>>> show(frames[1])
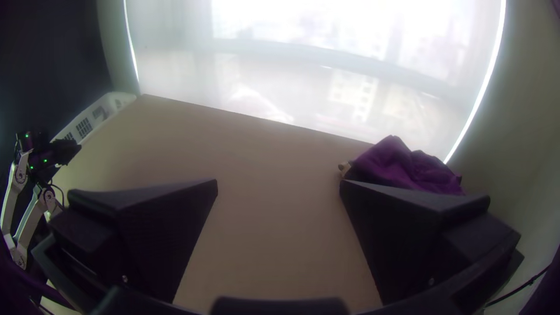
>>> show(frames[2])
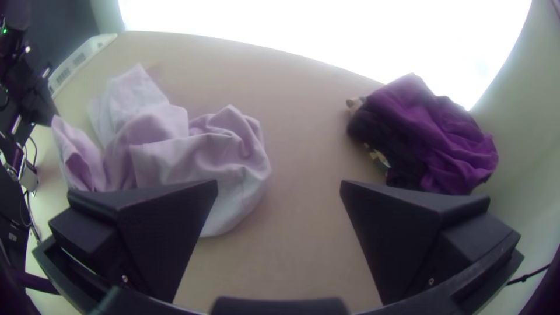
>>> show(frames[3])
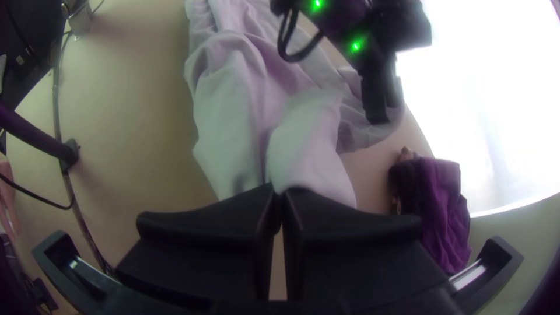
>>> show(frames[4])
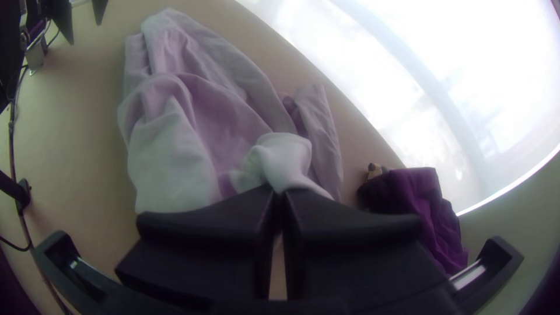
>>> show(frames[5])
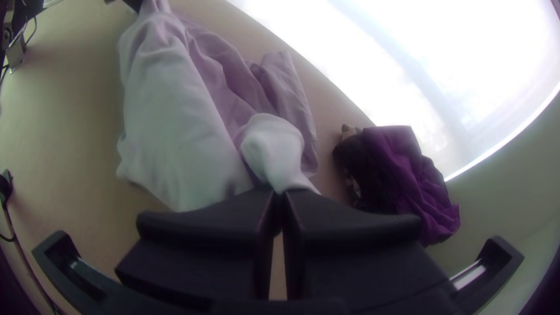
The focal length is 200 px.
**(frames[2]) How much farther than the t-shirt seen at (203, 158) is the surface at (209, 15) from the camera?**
Roughly 0.472m farther from the camera.

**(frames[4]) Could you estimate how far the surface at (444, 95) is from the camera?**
Estimated at 0.481m.

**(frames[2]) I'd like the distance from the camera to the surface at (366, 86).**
0.458m.

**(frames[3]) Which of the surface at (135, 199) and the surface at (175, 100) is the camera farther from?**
The surface at (175, 100) is further.

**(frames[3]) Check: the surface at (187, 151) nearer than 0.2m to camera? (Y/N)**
N

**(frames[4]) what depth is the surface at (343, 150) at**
It's 0.408m away.

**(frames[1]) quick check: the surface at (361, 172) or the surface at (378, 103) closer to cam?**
That's the surface at (361, 172).

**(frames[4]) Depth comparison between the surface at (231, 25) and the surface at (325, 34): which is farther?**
The surface at (325, 34) is the farther one.

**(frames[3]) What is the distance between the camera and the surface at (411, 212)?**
It's about 0.305m away.

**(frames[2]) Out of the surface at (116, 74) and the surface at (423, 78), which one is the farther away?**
It would be the surface at (423, 78).

